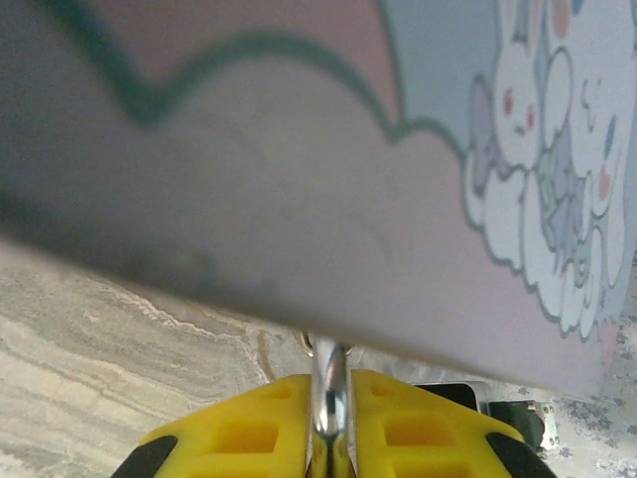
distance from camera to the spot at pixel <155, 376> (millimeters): 102
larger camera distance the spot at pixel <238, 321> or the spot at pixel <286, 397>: spot at pixel <238, 321>
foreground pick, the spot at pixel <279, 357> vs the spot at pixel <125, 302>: spot at pixel <125, 302>
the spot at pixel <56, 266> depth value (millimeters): 79
